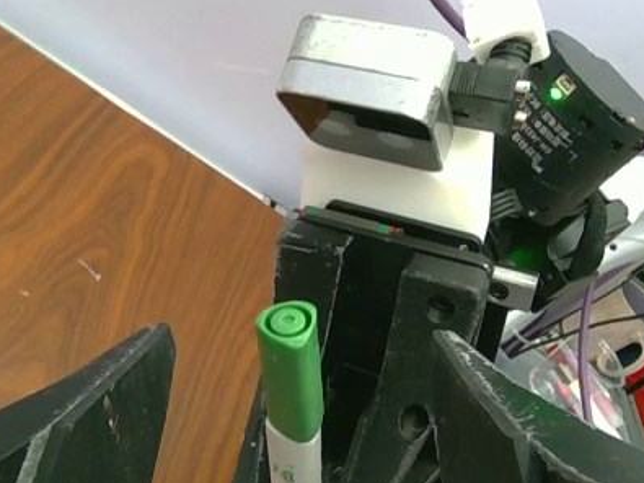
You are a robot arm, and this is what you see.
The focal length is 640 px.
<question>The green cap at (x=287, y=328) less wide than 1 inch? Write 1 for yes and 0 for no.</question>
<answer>1</answer>
